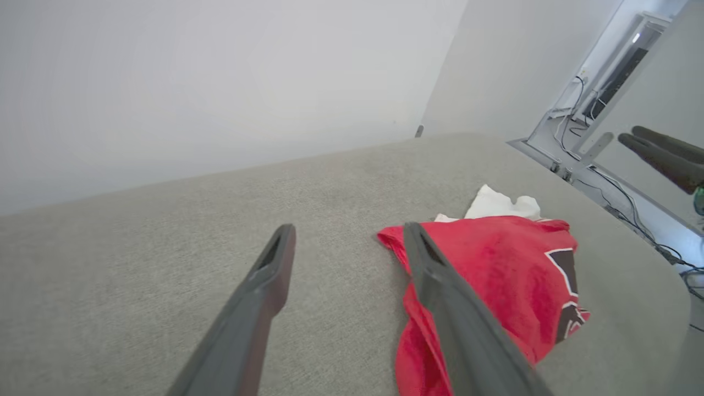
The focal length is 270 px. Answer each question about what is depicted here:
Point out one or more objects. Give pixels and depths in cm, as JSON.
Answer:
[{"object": "garment", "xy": [506, 264], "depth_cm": 24.1}]

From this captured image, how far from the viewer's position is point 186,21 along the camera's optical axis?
1.150 ft

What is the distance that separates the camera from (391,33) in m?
0.543

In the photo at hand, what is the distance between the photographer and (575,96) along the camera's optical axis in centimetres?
138.0

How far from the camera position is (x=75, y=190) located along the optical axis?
1.317 ft

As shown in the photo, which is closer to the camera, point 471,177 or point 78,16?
point 78,16

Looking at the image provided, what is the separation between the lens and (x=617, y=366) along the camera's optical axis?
27.9 cm

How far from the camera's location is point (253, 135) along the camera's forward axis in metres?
0.516

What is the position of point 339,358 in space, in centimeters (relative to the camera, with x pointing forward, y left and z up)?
(22.0, 0.9, -13.8)

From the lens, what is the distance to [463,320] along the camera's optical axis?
6.4cm

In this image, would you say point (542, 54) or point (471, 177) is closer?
point (471, 177)

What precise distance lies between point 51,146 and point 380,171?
0.468 m

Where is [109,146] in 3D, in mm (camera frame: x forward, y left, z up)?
(392, 359, 65)

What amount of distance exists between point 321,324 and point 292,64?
0.418 metres

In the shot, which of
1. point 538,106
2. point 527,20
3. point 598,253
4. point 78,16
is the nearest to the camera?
point 78,16

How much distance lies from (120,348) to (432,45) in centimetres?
72.3

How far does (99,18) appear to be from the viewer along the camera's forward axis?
300 mm

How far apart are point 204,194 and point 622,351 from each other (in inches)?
21.03
